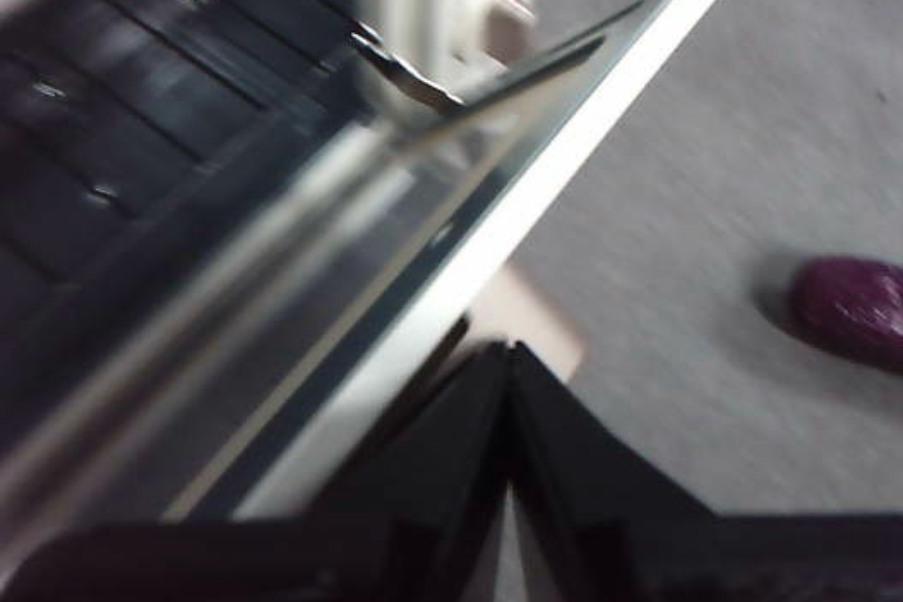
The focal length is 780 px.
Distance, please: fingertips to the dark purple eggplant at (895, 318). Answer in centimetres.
About 22.2 cm
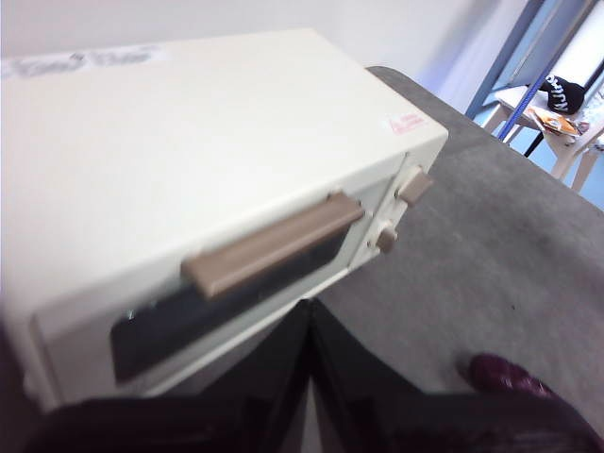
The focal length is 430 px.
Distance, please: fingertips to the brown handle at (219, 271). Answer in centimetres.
About 13.1 cm
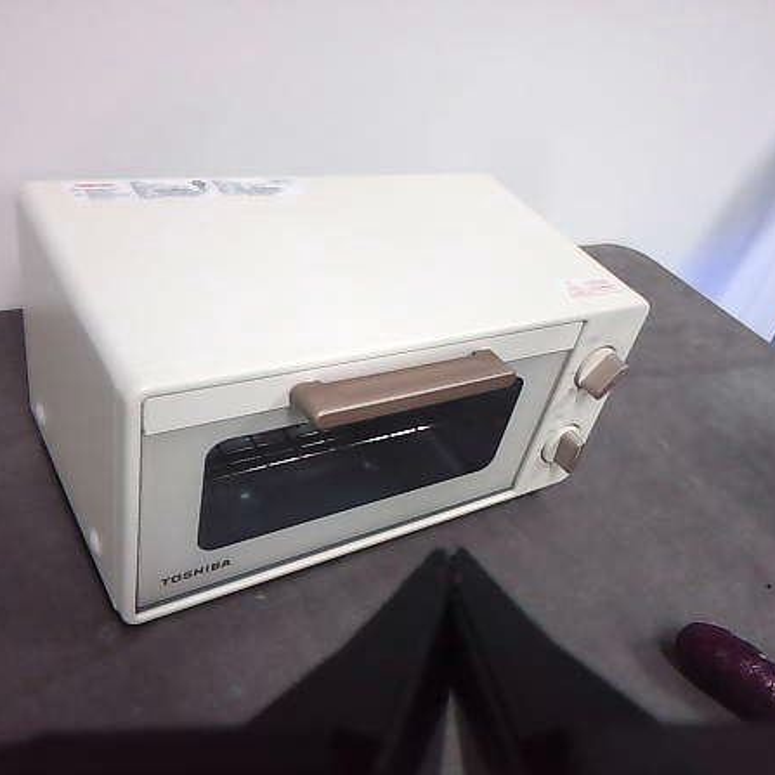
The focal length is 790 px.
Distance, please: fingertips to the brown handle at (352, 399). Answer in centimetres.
About 29.0 cm
